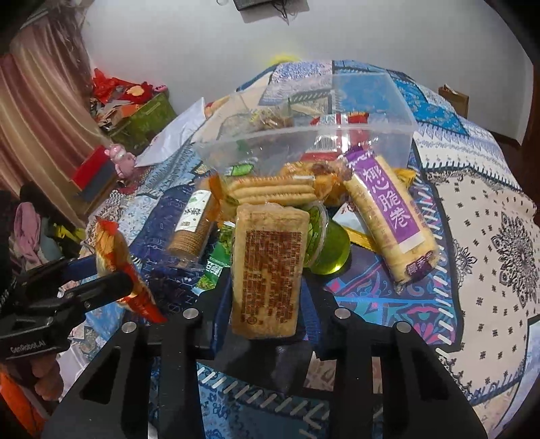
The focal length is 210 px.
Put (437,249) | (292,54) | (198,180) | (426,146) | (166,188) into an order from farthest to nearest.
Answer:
1. (292,54)
2. (166,188)
3. (198,180)
4. (426,146)
5. (437,249)

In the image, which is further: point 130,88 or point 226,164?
point 130,88

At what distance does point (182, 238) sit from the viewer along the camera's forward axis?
19.7 cm

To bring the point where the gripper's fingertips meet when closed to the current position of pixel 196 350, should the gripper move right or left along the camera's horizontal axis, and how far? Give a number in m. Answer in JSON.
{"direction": "left", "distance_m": 0.026}

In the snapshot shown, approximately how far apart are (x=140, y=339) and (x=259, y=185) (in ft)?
0.413

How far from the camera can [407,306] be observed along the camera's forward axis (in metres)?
0.114

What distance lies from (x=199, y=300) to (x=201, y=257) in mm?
119

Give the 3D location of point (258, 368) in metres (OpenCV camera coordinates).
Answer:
(-0.004, 0.100, 0.120)

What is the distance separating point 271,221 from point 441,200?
7.01 inches

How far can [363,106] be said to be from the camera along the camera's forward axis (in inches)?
11.29

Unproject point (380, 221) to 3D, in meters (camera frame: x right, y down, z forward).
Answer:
(0.085, -0.002, 0.137)

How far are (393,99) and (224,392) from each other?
0.355m

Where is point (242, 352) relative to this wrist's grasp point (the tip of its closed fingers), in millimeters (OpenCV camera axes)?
(-17, 59, 4)

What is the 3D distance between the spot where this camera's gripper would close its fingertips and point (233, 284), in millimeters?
29

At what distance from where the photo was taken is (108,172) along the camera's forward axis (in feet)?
2.961

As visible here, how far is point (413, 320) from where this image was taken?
0.345 feet

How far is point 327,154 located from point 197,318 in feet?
0.632

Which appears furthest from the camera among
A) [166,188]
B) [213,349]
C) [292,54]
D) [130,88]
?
[130,88]

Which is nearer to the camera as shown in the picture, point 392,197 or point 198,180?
point 392,197

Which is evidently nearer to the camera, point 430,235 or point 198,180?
point 430,235

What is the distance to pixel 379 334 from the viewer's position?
2.56 inches

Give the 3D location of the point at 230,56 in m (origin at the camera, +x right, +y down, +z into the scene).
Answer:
(-0.229, -1.149, 1.082)

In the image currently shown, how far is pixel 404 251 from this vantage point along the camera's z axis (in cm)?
12.3

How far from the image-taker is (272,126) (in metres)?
0.255

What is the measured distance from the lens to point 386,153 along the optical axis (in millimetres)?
174

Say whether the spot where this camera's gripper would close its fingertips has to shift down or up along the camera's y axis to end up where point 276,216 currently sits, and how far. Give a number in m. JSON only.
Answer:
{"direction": "up", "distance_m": 0.040}

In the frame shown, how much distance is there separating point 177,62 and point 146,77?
1.179 ft
